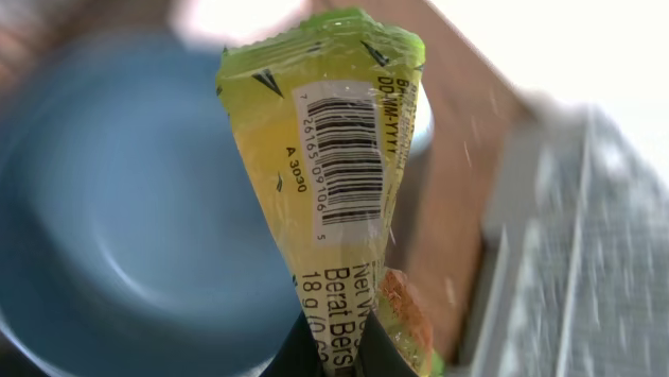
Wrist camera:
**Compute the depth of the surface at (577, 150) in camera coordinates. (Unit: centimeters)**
35.9 cm

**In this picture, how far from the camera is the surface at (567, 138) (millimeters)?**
378 mm

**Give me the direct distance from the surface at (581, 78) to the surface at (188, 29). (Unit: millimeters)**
458 mm

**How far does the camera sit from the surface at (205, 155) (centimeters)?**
24.5 cm

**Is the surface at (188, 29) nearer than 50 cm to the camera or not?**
Yes

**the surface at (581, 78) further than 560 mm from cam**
No

